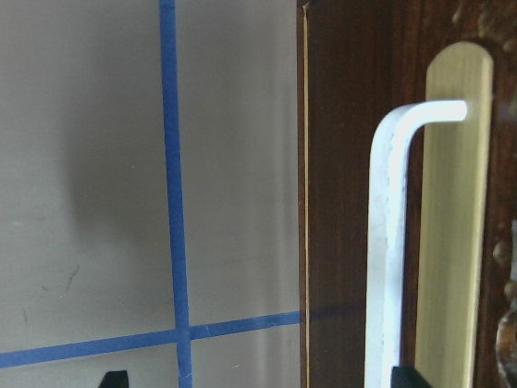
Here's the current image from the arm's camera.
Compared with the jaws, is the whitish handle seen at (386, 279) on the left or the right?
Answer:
right
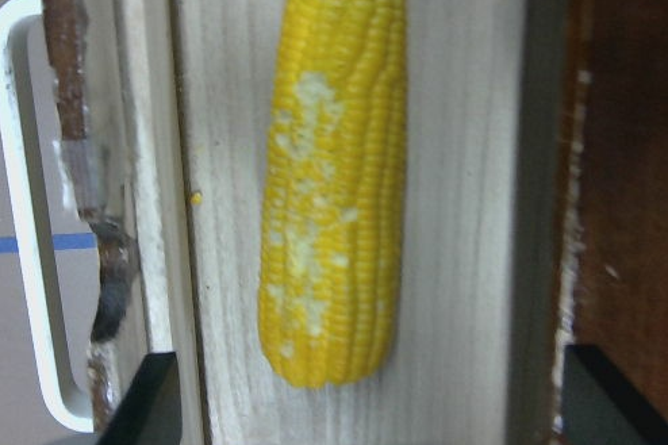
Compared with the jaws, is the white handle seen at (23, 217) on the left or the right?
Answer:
left
